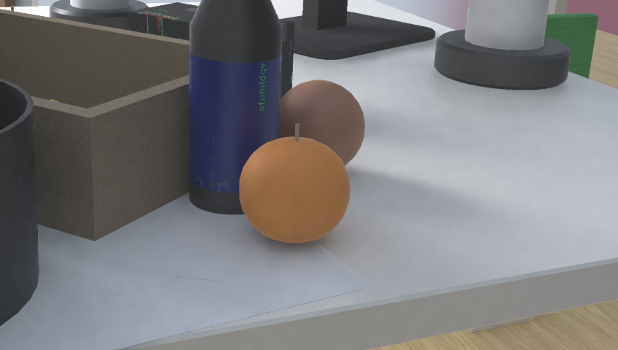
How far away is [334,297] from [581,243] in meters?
0.18

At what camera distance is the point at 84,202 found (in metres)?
0.52

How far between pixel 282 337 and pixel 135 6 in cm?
67.6

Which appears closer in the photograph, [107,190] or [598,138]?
[107,190]

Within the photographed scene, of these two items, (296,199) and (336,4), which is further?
(336,4)

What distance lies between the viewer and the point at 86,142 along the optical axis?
50.8cm

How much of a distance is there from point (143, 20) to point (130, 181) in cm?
30.2

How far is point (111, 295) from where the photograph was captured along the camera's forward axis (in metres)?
0.47

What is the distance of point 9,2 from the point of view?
2417 mm

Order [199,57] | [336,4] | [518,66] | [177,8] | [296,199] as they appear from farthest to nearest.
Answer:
1. [336,4]
2. [518,66]
3. [177,8]
4. [199,57]
5. [296,199]

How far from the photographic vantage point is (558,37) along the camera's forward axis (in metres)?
2.52

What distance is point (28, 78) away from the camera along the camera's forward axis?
77.5 centimetres

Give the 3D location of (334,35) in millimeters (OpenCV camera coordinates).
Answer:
(31, -165, 1070)

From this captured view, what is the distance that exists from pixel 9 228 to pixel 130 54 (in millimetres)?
313

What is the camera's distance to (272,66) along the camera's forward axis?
0.55 m

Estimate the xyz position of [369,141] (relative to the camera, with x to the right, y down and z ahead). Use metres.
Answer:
(0.049, -0.027, 0.728)

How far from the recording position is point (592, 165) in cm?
69.8

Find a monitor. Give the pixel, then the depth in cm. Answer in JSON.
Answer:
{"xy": [349, 33], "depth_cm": 108.7}
